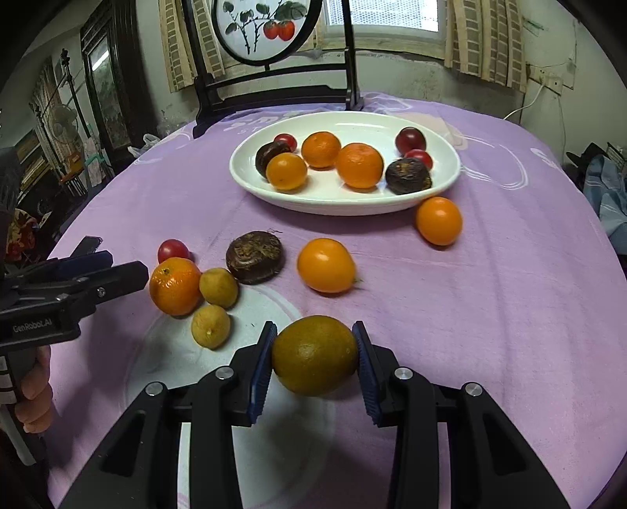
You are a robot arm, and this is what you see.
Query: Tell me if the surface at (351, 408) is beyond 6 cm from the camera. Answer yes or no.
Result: Yes
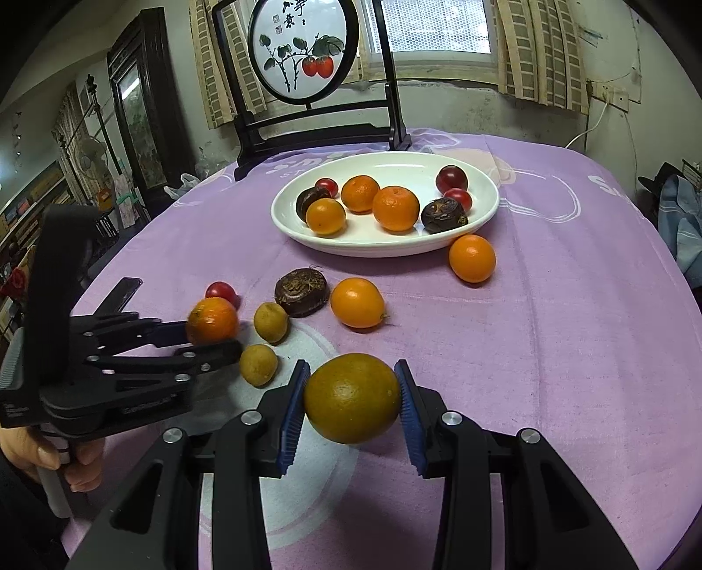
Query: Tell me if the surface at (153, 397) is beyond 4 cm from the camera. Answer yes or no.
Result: Yes
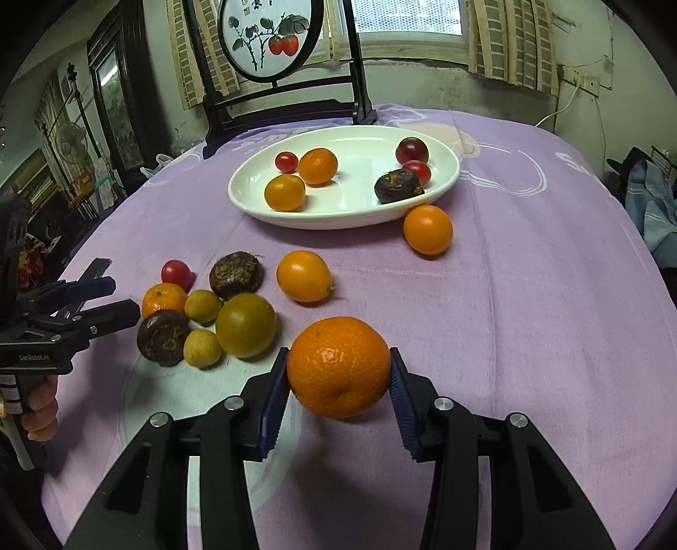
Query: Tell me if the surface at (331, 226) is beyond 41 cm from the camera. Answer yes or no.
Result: No
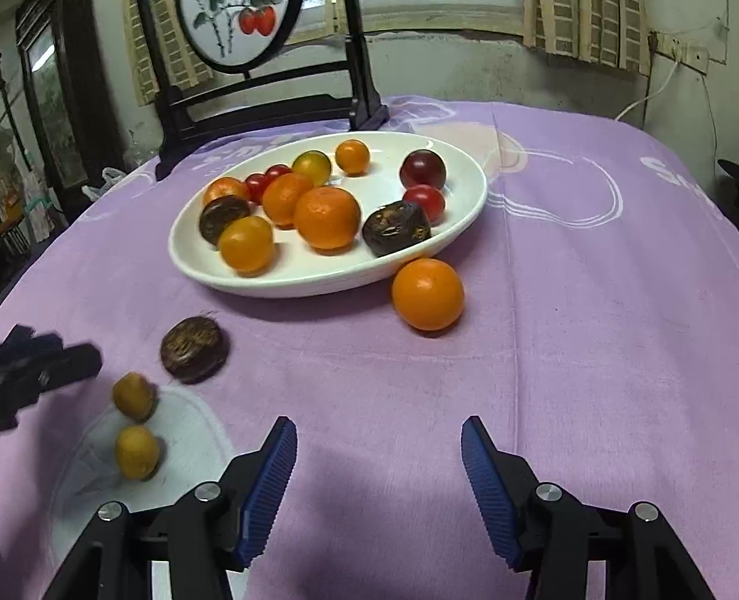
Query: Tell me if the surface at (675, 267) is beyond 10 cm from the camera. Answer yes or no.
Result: Yes
